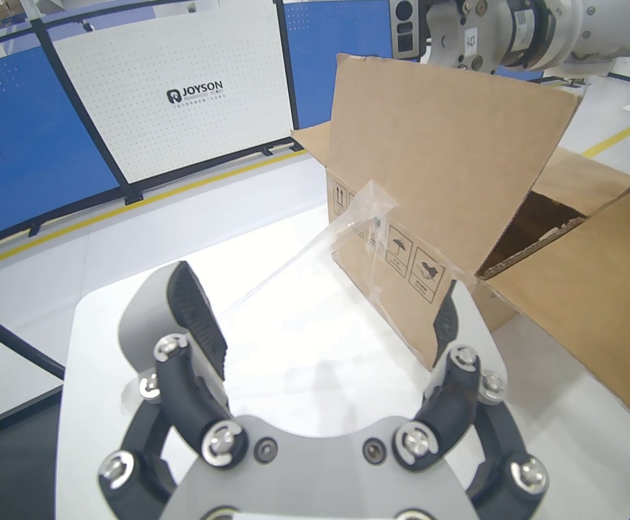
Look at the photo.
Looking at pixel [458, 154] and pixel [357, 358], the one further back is pixel [357, 358].
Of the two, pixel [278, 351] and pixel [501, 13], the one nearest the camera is pixel [501, 13].
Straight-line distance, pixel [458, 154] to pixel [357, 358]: 24.6 cm.
